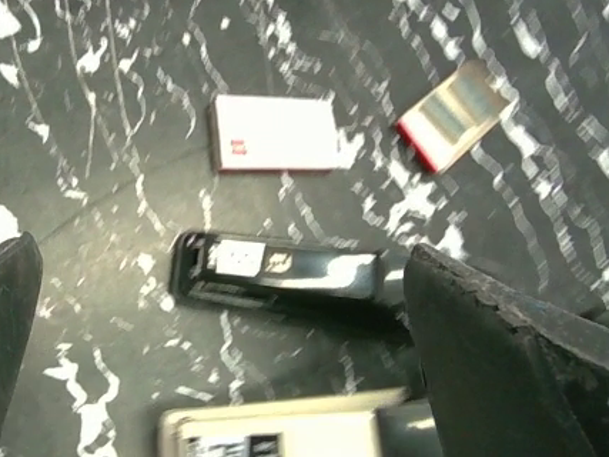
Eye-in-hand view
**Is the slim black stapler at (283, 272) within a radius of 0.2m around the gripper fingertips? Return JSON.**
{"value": true}

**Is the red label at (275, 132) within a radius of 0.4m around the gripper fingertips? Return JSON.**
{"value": true}

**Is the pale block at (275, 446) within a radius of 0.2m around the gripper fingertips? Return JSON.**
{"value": true}

